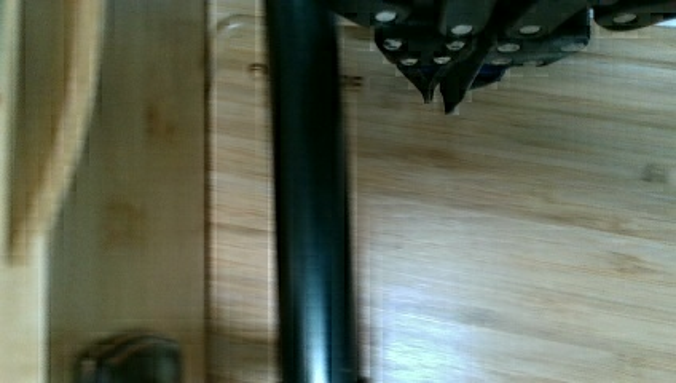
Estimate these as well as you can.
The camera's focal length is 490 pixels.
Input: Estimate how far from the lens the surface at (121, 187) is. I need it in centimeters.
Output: 13.3 centimeters.
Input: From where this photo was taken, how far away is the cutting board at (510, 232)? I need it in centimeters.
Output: 19.2 centimeters.
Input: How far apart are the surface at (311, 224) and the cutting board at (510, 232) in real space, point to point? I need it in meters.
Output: 0.099 meters.
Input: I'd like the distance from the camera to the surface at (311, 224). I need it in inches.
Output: 5.0 inches.
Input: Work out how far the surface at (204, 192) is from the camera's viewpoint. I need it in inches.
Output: 7.7 inches.
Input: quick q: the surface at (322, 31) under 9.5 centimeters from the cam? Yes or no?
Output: No.
